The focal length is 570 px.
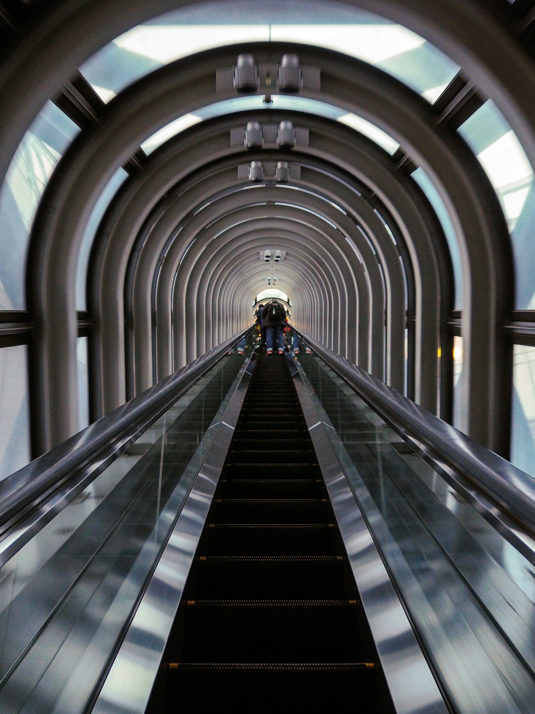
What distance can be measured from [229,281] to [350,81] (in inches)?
970

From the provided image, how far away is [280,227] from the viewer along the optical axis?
829 inches

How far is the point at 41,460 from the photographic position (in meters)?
2.62

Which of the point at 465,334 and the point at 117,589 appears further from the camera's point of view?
the point at 465,334

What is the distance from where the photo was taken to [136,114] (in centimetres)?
803

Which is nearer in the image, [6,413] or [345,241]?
[6,413]

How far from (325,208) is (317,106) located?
6259mm

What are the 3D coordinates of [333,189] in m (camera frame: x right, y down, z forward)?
(1.56, -3.97, 13.41)

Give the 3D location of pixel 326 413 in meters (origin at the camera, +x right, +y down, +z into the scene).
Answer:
(0.72, 0.69, 6.91)

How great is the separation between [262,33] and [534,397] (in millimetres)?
5775

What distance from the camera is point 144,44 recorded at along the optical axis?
7.05 metres

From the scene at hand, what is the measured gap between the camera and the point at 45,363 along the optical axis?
316 inches

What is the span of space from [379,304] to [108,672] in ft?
46.2

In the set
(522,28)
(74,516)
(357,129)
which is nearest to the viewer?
(74,516)

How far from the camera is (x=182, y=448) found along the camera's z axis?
480cm

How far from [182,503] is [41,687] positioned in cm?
237

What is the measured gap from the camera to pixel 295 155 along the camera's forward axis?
12367 millimetres

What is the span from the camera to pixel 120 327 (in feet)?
37.2

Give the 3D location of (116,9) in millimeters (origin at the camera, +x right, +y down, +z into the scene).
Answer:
(-1390, -3206, 5219)

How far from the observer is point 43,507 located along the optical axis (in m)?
2.20

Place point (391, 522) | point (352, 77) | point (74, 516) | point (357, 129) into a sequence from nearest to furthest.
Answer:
point (74, 516) < point (391, 522) < point (352, 77) < point (357, 129)

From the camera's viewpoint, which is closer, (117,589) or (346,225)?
(117,589)

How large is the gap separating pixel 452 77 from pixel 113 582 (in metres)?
6.85
